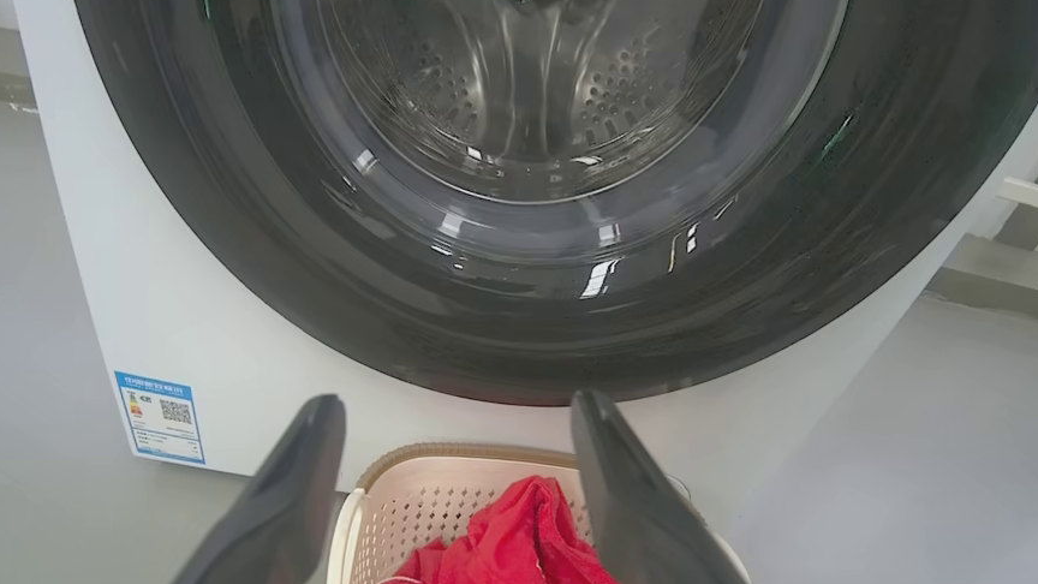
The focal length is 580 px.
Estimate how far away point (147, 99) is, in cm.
34.4
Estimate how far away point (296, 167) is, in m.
0.376
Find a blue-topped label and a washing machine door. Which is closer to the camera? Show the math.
Blue-topped label: at (159, 418), depth: about 57.4 cm
Washing machine door: at (168, 137), depth: about 35.7 cm
Comparison: 35.7 < 57.4
Closer to the camera: washing machine door
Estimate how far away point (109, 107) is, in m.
0.381
